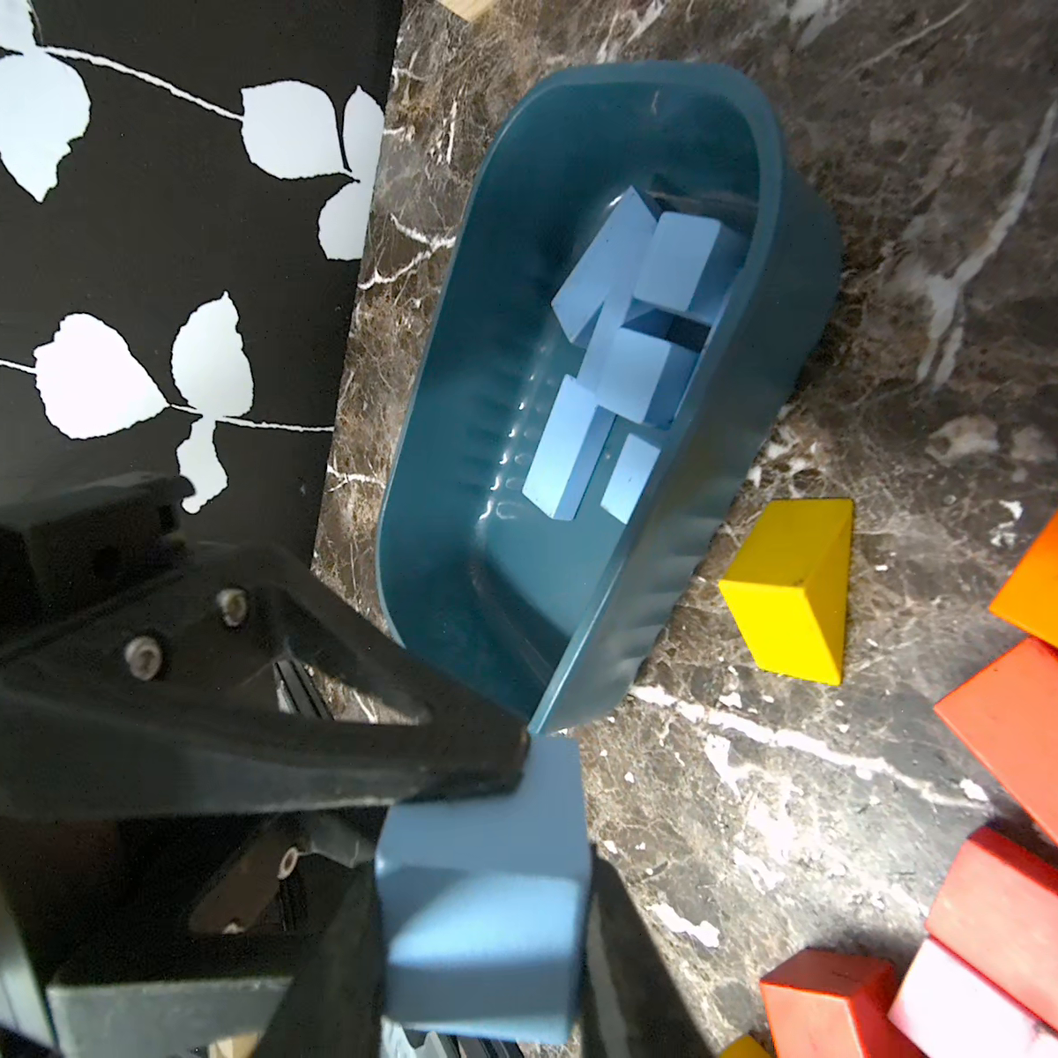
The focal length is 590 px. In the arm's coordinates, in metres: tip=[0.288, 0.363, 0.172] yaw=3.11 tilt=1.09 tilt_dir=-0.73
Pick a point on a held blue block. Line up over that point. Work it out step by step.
Held blue block: pixel (480, 896)
Going straight down, the gripper lands at: (897, 766)
Error right in the image: about 0.013 m (as if seen from straight overhead; perspective puts the point's pixel left of the landing spot)
Error up in the image: about 0.003 m
Image right, in the arm's axes = (cos(yaw), sin(yaw)) = (cos(3.11), sin(3.11)) = (-1.000, 0.032)
Image up, in the arm's axes = (-sin(yaw), cos(yaw)) = (-0.032, -1.000)
Move = error right * image right + error up * image up = 0.013 * (-1.000, 0.032) + 0.003 * (-0.032, -1.000) = (-0.013, -0.003) m
Goal = tip + move = (0.288, 0.363) + (-0.013, -0.003) = (0.275, 0.360) m
Length of the move = sqrt((-0.013)^2 + (-0.003)^2) = 0.013 m
Lined up before moving (within 0.02 m)? 0.013 < 0.02, so yes
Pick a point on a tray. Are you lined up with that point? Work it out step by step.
Tray: pixel (670, 569)
Going straight down, the gripper lands at: (897, 766)
Error right in the image: about -0.056 m
Error up in the image: about 0.058 m
Image right, in the arm's axes = (cos(yaw), sin(yaw)) = (cos(3.11), sin(3.11)) = (-1.000, 0.032)
Image up, in the arm's axes = (-sin(yaw), cos(yaw)) = (-0.032, -1.000)
Move = error right * image right + error up * image up = -0.056 * (-1.000, 0.032) + 0.058 * (-0.032, -1.000) = (0.054, -0.060) m
Goal = tip + move = (0.288, 0.363) + (0.054, -0.060) = (0.342, 0.303) m
Length of the move = sqrt(0.054^2 + (-0.060)^2) = 0.081 m
Lined up (within 0.02 m)? 0.081 >= 0.02, so no
